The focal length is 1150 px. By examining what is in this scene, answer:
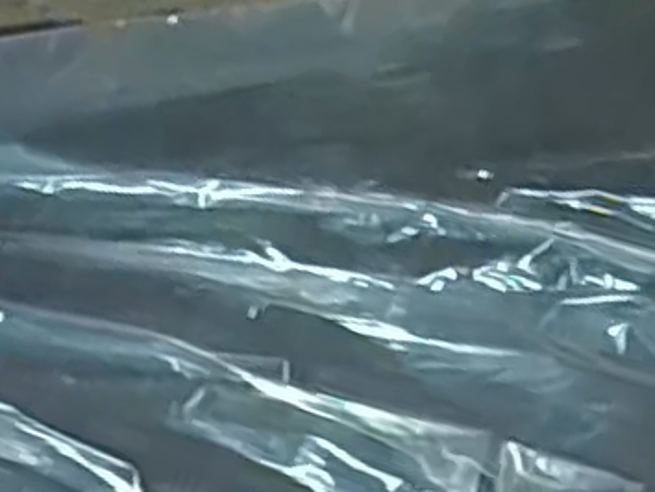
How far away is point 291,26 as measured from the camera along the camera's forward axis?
0.362 metres

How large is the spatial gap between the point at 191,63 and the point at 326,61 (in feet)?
0.142

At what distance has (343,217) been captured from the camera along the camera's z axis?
0.341 metres

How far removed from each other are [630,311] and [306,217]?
98 millimetres

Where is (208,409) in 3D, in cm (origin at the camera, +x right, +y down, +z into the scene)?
(-3.4, 4.7, 33.9)

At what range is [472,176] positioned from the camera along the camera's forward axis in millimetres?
361

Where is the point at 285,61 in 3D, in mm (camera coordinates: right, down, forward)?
(-13, -58, 367)

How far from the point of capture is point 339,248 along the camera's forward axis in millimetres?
342

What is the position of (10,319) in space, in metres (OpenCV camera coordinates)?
(-0.093, 0.021, 0.352)

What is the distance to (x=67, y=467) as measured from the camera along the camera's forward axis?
1.088 ft

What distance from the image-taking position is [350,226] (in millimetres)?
341

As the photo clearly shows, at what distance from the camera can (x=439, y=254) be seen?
1.109ft

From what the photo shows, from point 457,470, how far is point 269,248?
0.085 meters

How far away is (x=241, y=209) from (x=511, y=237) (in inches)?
3.16

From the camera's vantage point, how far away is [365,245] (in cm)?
34.1

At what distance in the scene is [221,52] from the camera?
35.9cm

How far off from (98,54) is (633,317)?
0.180m
